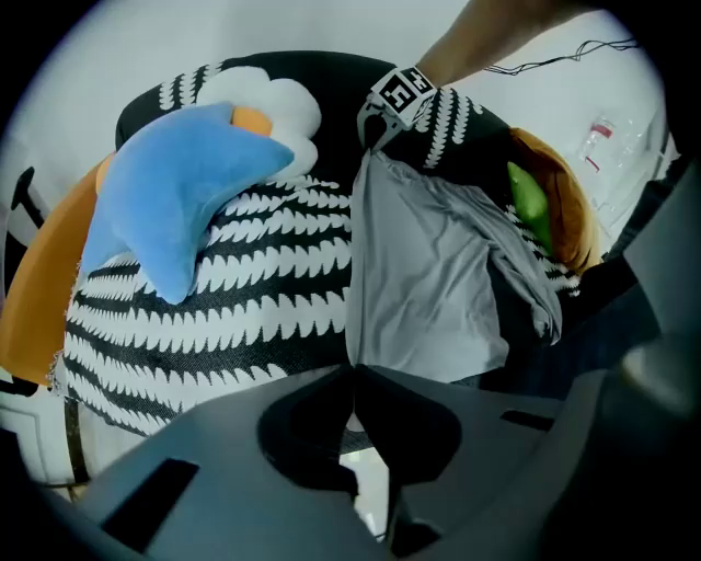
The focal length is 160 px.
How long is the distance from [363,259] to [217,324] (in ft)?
0.571

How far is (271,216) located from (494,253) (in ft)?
1.242

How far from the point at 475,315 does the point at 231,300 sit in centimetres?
29.7

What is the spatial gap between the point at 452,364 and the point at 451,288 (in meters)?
0.102

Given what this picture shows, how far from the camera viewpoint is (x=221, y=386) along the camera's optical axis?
0.364 ft

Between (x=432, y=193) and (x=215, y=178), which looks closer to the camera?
(x=215, y=178)

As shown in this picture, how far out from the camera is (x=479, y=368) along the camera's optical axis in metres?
0.156

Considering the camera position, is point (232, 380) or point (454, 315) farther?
point (454, 315)

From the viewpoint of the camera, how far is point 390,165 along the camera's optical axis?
372 millimetres

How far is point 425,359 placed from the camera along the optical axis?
0.154m

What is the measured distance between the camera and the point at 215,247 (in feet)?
0.553

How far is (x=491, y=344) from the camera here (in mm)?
170

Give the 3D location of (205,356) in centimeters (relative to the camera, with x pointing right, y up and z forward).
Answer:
(-13.6, -7.0, 11.8)

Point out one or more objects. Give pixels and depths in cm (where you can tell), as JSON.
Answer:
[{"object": "black-and-white cover", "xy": [253, 319], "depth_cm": 14.3}, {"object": "blue pillow", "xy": [176, 202]}, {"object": "grey shorts", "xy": [422, 274], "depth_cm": 21.1}]

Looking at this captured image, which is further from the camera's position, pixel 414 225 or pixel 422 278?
pixel 414 225

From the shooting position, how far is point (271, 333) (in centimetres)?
14.0

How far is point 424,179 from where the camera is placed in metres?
0.381

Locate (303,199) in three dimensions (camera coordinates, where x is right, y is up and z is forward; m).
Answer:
(-0.073, 0.129, 0.240)
